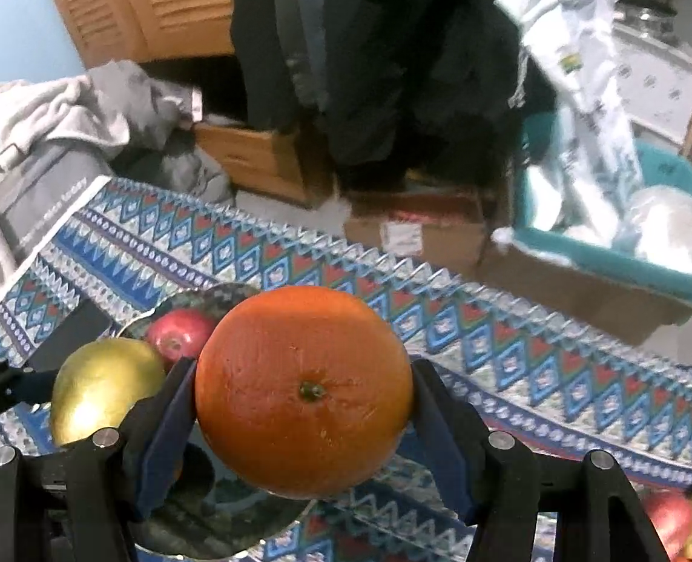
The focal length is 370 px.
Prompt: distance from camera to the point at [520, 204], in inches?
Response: The point at [520, 204] sits about 17.1 inches away.

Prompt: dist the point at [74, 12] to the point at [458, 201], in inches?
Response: Roughly 44.7 inches in a straight line.

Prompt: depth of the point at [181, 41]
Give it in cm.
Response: The depth is 62.4 centimeters.

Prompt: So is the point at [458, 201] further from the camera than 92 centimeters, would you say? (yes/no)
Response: No

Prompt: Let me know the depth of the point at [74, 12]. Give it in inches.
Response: Roughly 24.7 inches.

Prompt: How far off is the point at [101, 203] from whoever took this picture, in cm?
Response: I'd estimate 45.4 centimeters.

